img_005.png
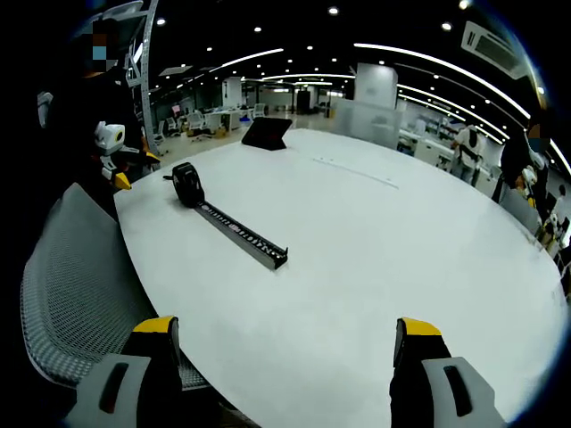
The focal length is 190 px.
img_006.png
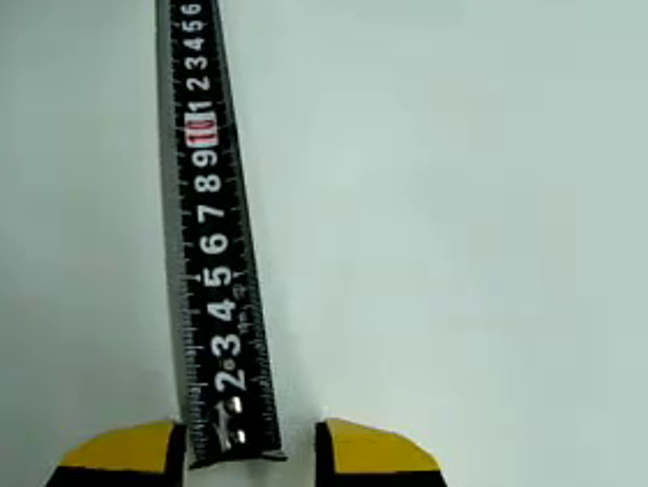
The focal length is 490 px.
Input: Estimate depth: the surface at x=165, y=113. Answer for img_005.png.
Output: 4.048m
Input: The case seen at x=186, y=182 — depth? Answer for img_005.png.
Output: 0.336m
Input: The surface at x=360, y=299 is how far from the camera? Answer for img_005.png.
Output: 0.205m
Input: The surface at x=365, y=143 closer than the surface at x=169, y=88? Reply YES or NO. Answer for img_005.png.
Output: YES
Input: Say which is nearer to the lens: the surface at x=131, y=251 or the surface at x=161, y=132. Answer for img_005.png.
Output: the surface at x=131, y=251
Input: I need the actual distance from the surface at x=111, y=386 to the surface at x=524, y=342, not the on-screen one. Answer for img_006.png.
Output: 0.136m
